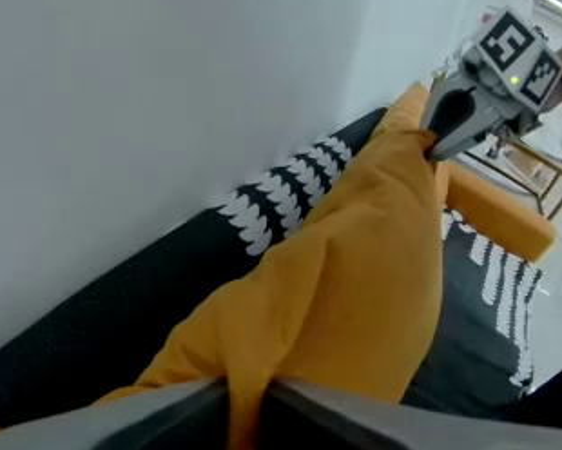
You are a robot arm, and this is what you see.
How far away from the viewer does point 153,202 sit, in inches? It's roughly 9 in from the lens.
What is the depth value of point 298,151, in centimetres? I'd estimate 43 cm.
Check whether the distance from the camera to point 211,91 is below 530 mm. yes
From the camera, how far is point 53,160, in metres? Roughly 0.13 m from the viewpoint.
